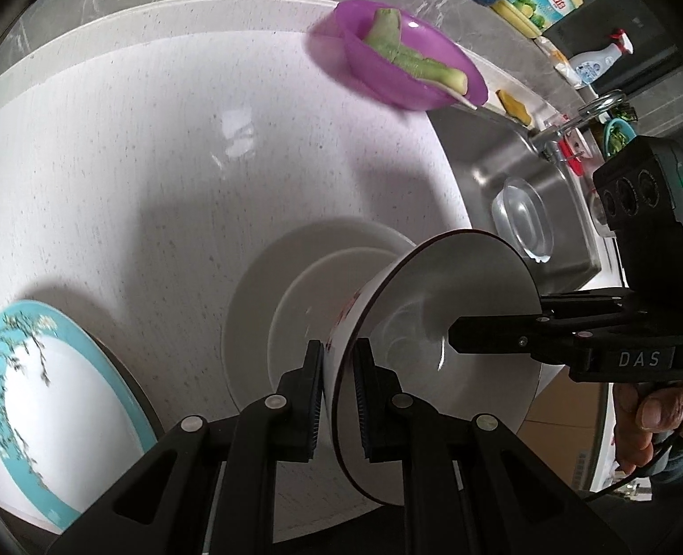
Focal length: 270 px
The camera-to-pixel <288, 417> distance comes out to 7 cm.
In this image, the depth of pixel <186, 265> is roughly 19 cm.
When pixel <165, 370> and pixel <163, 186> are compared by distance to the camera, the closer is pixel <165, 370>.
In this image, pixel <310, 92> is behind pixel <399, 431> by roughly 20 cm.
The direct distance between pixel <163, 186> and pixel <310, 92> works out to 19 cm.
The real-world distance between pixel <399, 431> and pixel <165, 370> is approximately 17 cm.
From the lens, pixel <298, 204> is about 23 cm away.
